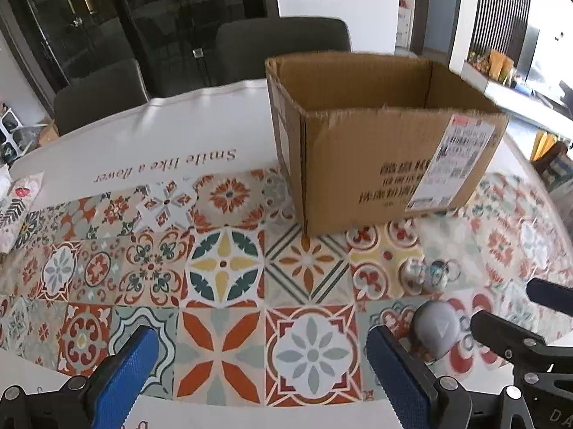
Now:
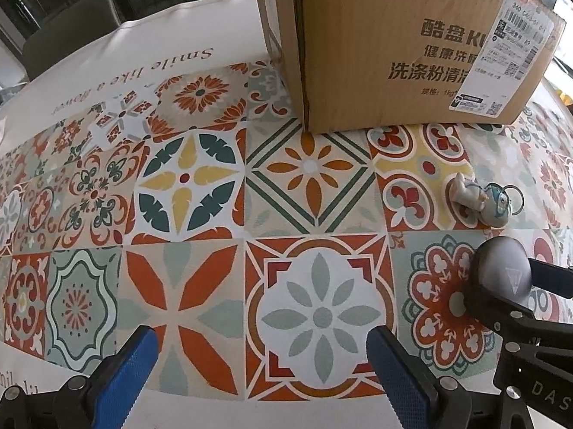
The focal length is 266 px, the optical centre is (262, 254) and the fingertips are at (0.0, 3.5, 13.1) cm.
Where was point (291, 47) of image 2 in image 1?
[297, 180]
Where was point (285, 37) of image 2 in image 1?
[293, 172]
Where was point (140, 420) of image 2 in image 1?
[188, 425]
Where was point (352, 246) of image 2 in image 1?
[331, 312]
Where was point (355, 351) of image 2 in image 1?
[333, 375]
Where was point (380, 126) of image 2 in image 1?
[356, 227]
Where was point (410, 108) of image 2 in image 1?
[376, 215]
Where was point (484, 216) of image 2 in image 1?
[425, 286]
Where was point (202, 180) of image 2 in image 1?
[235, 266]
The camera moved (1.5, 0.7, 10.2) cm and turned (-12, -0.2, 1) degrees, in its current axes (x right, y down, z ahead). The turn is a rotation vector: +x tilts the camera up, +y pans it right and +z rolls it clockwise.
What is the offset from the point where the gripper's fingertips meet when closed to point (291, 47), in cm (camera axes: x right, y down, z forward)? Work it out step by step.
Match in image 1: (297, 180)
Lens distortion: too large to triangulate
Depth ≈ 12.0 cm
Right of the camera ≈ 1.7 cm
Down from the camera ≈ -12.1 cm
Offset = (right, down, depth) − fingertips = (1.7, -12.1, 12.0) − (0.0, 3.5, 13.1) = (1.7, -15.6, -1.1) cm
If I closed now, would that point be between the fingertips? no
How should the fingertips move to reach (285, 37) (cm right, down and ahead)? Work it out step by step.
Match in image 1: (293, 172)
Lens distortion: too large to triangulate
Depth ≈ 12.1 cm
Right of the camera ≈ 1.4 cm
Down from the camera ≈ -13.1 cm
Offset = (right, down, depth) − fingertips = (1.4, -13.1, 12.1) − (0.0, 3.5, 13.1) = (1.4, -16.6, -1.0) cm
If I closed now, would that point be between the fingertips? no
